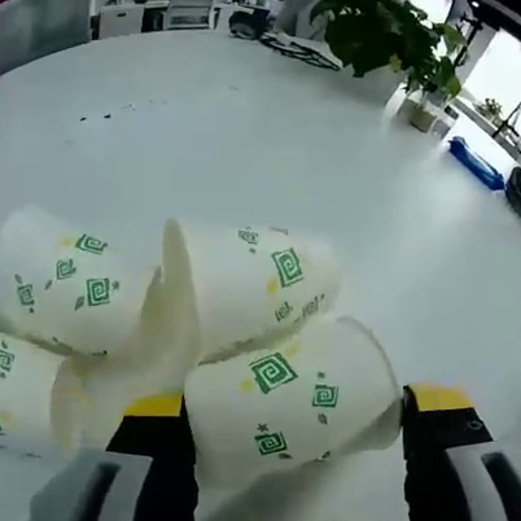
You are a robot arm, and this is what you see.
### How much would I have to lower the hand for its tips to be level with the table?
3.6 cm

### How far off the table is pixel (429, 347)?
0.0 cm

